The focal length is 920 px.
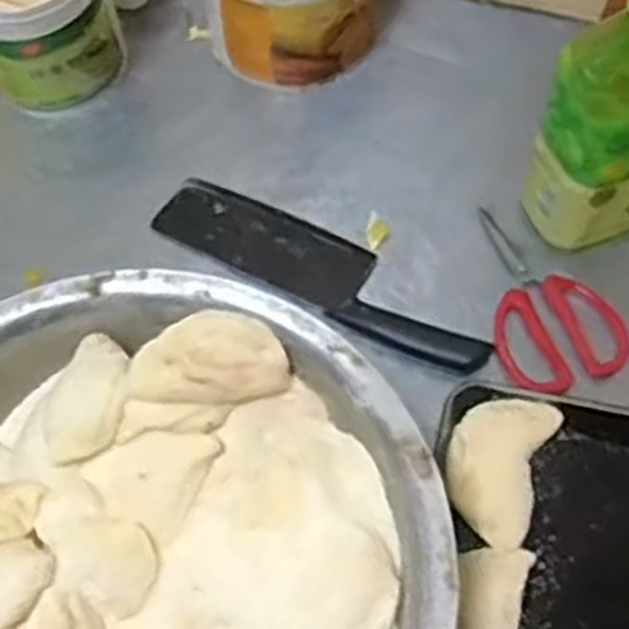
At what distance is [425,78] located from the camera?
0.808 meters

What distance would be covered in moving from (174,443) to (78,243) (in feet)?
0.835

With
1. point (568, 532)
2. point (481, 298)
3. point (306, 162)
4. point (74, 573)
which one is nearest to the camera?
point (74, 573)

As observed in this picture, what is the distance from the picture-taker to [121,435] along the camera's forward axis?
1.856 ft

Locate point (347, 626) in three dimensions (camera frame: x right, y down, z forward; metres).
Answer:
(0.019, 0.179, 0.519)

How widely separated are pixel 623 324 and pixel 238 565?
1.099 feet

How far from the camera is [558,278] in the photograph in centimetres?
69.2

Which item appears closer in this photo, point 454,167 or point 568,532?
point 568,532

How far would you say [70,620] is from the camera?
1.764 ft

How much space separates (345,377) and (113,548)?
6.80 inches

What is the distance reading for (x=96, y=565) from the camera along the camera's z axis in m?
0.546

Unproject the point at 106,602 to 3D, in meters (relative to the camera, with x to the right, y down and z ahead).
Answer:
(-0.124, 0.172, 0.545)

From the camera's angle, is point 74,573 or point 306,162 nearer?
point 74,573

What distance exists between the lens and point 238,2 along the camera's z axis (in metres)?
0.734

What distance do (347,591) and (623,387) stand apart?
0.271 m

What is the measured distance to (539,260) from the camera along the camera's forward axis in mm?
709

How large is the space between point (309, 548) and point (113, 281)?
206mm

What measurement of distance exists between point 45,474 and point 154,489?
0.076 meters

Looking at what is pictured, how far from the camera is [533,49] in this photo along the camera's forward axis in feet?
2.651

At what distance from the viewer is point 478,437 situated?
619mm

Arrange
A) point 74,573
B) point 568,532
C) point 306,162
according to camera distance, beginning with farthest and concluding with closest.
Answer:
point 306,162 > point 568,532 > point 74,573

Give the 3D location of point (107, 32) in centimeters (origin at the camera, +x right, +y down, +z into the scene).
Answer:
(-16.6, -22.6, 75.9)

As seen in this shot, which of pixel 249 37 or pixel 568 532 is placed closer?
pixel 568 532
